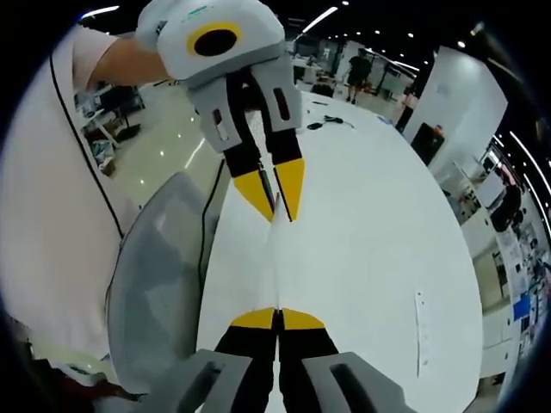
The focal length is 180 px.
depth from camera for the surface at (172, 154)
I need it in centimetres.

about 191.0 centimetres

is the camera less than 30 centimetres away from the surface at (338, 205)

no

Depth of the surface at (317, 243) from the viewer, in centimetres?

about 45.5 centimetres

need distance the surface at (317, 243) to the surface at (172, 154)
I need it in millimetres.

about 2217 millimetres

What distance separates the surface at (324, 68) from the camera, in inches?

about 159.9 inches

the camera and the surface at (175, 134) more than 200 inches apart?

no

